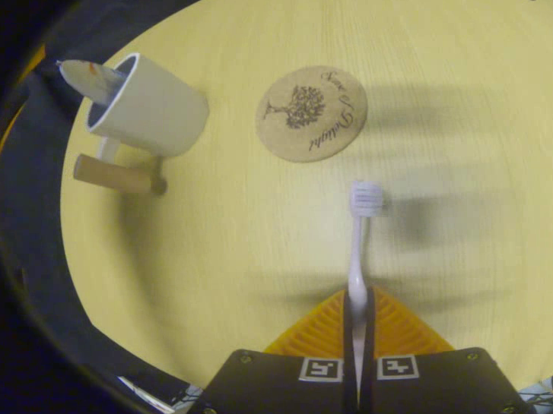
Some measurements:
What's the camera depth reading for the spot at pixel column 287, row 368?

72 millimeters.

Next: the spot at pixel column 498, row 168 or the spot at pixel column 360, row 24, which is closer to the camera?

The spot at pixel column 498, row 168.

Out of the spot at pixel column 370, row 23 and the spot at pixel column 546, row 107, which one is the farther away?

The spot at pixel column 370, row 23.

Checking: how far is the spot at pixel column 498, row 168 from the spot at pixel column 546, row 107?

120 millimeters.

